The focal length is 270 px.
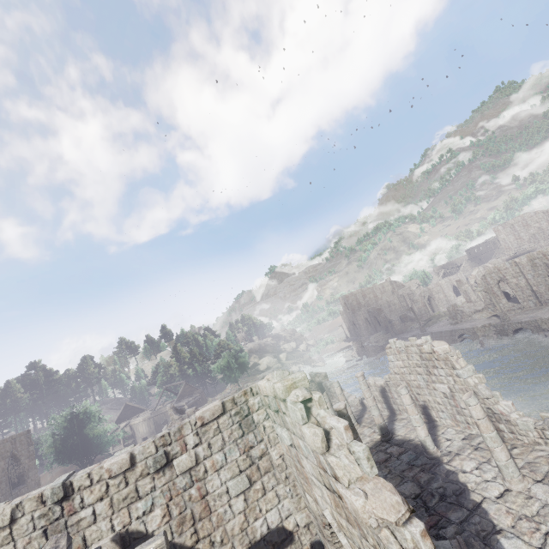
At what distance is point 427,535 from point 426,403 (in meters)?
14.2

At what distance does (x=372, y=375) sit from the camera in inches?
1711

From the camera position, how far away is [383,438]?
16.1 meters

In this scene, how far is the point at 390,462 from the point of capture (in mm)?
13875

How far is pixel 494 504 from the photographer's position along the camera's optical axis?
9492mm

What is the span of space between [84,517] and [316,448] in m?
6.27

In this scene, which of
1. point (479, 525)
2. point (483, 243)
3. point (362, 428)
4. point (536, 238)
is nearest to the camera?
point (479, 525)

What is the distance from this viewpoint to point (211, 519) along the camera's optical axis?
24.4 ft

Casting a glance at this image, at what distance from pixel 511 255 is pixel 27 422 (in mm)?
121861

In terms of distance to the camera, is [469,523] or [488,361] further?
[488,361]

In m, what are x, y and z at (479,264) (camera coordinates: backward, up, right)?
(-78.62, 2.83, 58.85)

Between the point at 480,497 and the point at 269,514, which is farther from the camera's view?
the point at 480,497

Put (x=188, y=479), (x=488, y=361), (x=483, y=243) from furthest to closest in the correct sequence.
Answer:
1. (x=483, y=243)
2. (x=488, y=361)
3. (x=188, y=479)

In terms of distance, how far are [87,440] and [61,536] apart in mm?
38974

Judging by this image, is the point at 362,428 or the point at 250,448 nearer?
the point at 250,448

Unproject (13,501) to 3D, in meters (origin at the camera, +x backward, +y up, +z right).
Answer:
(-6.77, -5.60, -6.44)

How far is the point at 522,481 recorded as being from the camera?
9.68 m

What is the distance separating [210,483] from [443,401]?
42.9 ft

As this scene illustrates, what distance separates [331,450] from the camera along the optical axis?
5152 millimetres

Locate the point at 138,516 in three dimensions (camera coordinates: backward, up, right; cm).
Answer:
(-703, -620, -348)

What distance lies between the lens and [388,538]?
4078 millimetres

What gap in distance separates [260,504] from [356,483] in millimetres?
4716

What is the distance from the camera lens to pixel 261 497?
7.93 meters
